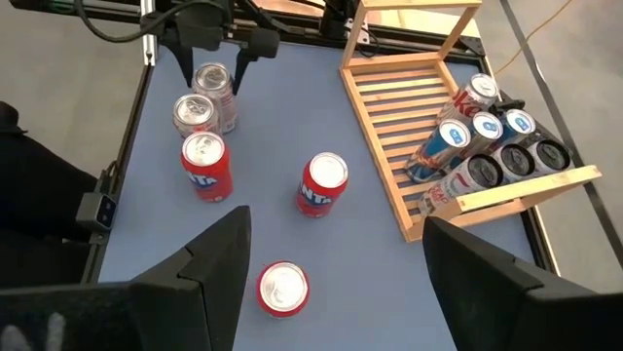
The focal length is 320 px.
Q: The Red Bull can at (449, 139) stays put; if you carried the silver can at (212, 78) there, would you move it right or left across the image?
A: right
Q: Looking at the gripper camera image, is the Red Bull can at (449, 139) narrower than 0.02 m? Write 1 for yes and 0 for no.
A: 0
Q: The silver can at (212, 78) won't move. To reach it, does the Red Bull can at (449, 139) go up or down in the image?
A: up
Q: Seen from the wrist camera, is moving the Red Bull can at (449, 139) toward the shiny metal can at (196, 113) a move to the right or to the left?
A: left
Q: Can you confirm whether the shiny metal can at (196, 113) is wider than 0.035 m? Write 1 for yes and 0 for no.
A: 1
